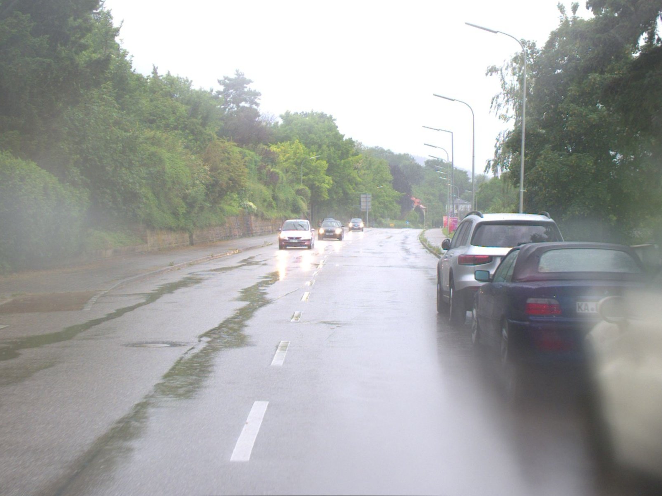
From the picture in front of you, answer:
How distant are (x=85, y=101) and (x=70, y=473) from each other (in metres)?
31.7

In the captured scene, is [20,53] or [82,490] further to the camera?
[20,53]

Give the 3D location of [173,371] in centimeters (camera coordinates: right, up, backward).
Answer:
(-160, -125, -1444)

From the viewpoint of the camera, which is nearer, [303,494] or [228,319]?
[303,494]

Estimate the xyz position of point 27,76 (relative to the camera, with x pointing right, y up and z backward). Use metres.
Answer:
(-7.76, 4.37, -36.18)

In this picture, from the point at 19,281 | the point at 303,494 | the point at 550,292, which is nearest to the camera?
the point at 303,494

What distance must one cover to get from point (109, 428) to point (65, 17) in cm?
3104

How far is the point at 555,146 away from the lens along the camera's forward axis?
70765 mm

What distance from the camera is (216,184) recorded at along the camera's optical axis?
70.9 metres

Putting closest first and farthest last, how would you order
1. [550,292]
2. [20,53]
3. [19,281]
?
1. [550,292]
2. [19,281]
3. [20,53]

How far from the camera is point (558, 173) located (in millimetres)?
67164

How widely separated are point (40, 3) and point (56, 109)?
9.74ft

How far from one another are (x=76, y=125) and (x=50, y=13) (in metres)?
6.03

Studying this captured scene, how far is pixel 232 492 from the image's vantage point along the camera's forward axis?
310 inches

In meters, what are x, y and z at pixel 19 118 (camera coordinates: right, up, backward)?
(-8.22, 3.41, -37.28)

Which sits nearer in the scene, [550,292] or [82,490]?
[82,490]

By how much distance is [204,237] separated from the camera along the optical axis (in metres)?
72.2

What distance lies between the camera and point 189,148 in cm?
6505

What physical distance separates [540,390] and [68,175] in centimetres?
2838

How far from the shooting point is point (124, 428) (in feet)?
34.5

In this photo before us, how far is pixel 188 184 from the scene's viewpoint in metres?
62.1

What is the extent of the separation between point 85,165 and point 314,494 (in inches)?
1329

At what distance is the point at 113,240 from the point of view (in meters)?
49.8
